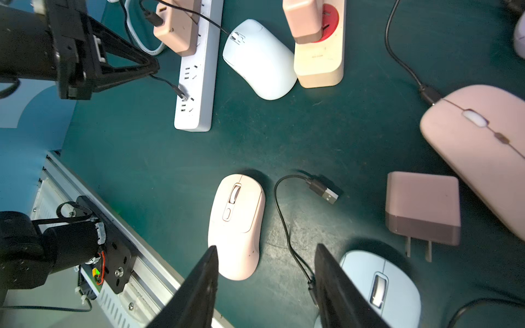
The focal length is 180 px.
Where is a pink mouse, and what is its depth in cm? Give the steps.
Pixel: (235, 224)
Opposite edges: (208, 224), (260, 229)
Apparent size = √((260 − 208)² + (229 − 224)²) = 52 px
True size ≈ 5.7 cm
Distance = focal length × true size ÷ apparent size = 180 × 5.7 ÷ 52 = 19.7 cm
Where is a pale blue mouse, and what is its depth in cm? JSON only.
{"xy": [377, 287], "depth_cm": 14.0}
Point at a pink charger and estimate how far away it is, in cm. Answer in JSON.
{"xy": [176, 34], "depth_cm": 22.7}
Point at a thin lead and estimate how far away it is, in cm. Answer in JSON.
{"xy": [218, 26], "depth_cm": 26.6}
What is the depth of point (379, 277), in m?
0.14
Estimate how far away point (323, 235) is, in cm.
18.7
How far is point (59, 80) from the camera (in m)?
0.17
